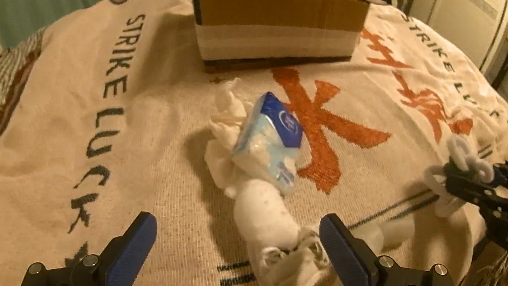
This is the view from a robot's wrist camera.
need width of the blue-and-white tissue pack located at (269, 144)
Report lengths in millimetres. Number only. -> 49
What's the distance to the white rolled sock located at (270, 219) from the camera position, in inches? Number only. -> 5
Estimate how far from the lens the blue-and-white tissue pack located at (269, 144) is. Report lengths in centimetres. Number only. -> 15
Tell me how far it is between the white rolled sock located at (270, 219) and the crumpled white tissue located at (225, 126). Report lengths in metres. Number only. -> 0.08
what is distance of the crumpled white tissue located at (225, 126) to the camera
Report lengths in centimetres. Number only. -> 17
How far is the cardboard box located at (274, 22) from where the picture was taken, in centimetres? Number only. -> 21
